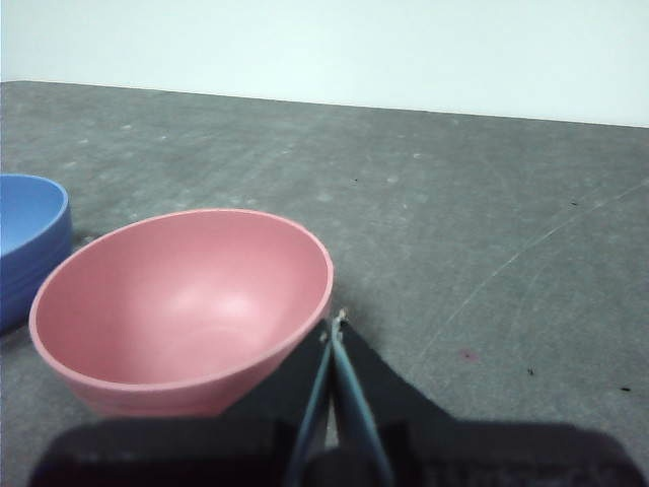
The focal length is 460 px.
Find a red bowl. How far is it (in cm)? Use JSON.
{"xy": [169, 315], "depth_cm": 30.4}
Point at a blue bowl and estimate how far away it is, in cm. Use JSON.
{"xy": [34, 205], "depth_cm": 35.6}
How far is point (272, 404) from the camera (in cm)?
8.4
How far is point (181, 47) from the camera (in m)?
0.830
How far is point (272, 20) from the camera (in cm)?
76.4
